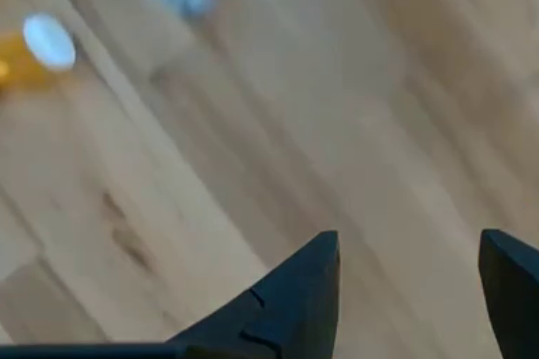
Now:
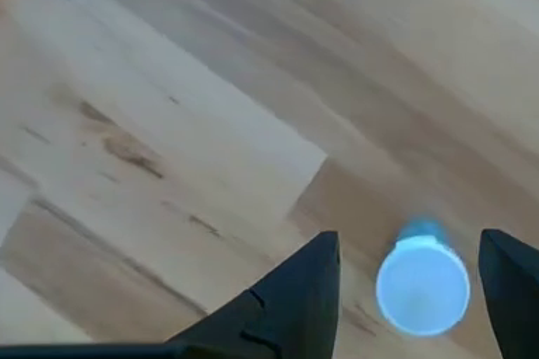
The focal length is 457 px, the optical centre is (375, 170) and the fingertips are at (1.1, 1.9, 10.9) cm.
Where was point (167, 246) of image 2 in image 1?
[135, 328]
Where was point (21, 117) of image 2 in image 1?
[51, 189]
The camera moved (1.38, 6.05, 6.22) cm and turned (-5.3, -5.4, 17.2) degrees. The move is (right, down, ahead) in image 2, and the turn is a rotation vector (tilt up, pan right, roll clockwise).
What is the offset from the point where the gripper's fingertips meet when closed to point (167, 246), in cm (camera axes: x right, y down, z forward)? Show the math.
Match in image 1: (135, 328)
Lens distortion: small
Corrected for the turn = (135, 328) rotated by (5.3, 5.4, -17.2) degrees = (240, 330)
Disparity in y = 330 − 246 = 84 px
Pixels from centre = 330 − 170 = 160 px
Depth = (focal length × move down − pixels from centre × move ahead) / disparity = (457 × 6.05 − 160 × 6.22) / 84 = (2764.85 − 995.2) / 84 = 1769.65 / 84 = 21.1 cm
Right of the camera = (x − centre x) × depth / focal length = (167 − 375) × 21.1 / 457 = -9.6 cm
Down from the camera = (y − centre y) × depth / focal length = (246 − 170) × 21.1 / 457 = 3.5 cm
Offset = (right, down, depth) − fingertips = (-9.6, 3.5, 21.1) − (1.1, 1.9, 10.9) = (-10.7, 1.6, 10.2) cm
Between the fingers? no
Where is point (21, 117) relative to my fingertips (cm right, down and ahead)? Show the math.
Match in image 1: (51, 189)
Lens distortion: small
Corrected for the turn = (51, 189) rotated by (5.3, 5.4, -17.2) degrees = (126, 230)
Disparity in y = 230 − 117 = 113 px
Pixels from centre = 230 − 170 = 60 px
Depth = (focal length × move down − pixels from centre × move ahead) / disparity = (457 × 6.05 − 60 × 6.22) / 113 = (2764.85 − 373.2) / 113 = 2391.65 / 113 = 21.2 cm
Right of the camera ≈ -16.6 cm
Down from the camera ≈ -2.5 cm
Offset = (right, down, depth) − fingertips = (-16.6, -2.5, 21.2) − (1.1, 1.9, 10.9) = (-17.7, -4.4, 10.3) cm
Between the fingers? no
